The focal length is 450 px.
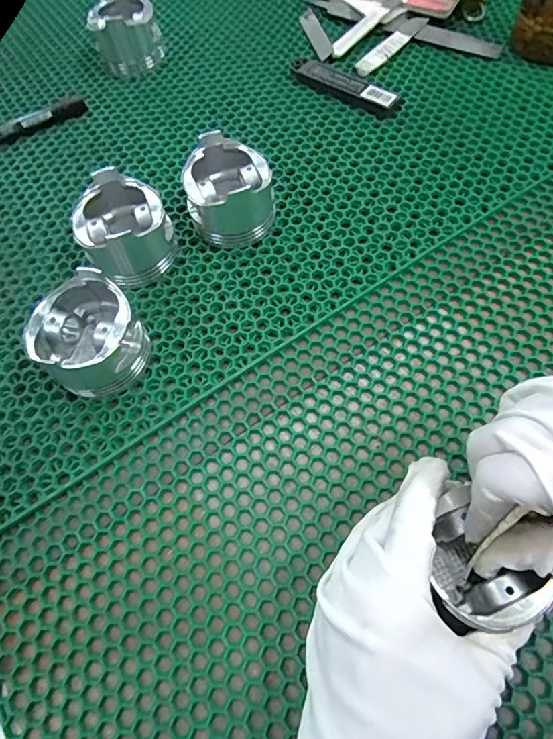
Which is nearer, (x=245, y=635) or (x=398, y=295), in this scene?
(x=245, y=635)

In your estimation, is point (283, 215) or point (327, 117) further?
point (327, 117)

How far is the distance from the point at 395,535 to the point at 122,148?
1.436 ft

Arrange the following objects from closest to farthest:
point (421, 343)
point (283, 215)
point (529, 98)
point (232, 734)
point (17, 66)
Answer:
point (232, 734) → point (421, 343) → point (283, 215) → point (529, 98) → point (17, 66)

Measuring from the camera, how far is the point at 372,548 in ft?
0.72

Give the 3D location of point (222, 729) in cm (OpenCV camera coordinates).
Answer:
(-2.9, 19.5, 23.9)

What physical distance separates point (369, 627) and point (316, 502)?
0.10 meters

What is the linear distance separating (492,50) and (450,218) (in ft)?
0.79

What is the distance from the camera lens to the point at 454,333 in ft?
1.11

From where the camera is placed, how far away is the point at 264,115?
0.46 metres

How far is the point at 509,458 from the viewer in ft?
0.64

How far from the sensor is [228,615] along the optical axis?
0.864ft

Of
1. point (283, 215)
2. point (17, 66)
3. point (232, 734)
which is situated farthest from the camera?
point (17, 66)

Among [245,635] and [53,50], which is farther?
[53,50]

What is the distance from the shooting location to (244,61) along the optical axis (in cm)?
50.7

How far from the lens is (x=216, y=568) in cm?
27.6

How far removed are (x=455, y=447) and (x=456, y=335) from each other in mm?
88

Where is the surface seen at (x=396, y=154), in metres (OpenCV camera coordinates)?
(0.112, -0.200, 0.422)

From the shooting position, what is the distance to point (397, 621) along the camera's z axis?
19.3 centimetres

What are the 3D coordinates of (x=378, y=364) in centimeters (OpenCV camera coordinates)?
(7.6, -0.3, 33.2)

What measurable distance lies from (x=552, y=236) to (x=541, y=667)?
1.039ft

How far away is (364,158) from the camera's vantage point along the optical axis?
424mm

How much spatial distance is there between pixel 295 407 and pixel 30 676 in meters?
0.23
